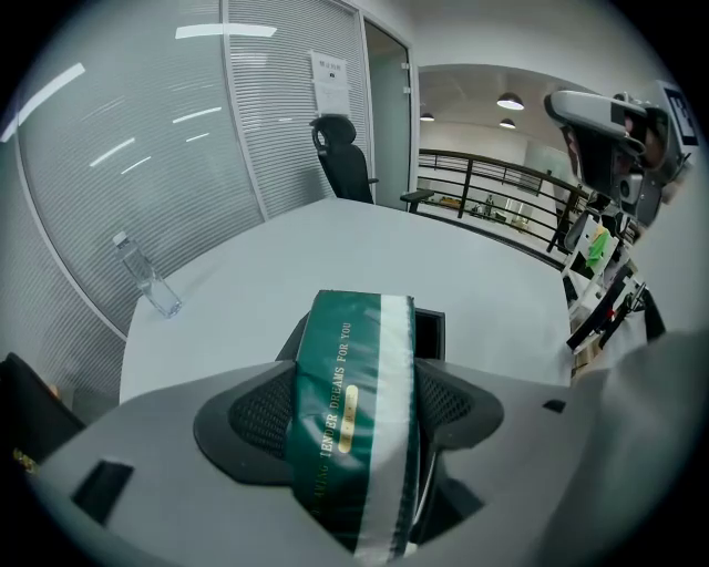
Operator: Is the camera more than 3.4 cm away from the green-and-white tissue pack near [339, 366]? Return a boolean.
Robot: True
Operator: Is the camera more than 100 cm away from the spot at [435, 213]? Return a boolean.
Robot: True
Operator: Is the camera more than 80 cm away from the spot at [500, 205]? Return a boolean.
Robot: True
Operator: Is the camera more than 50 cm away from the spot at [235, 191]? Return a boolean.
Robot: True
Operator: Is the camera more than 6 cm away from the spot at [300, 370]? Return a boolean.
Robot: True
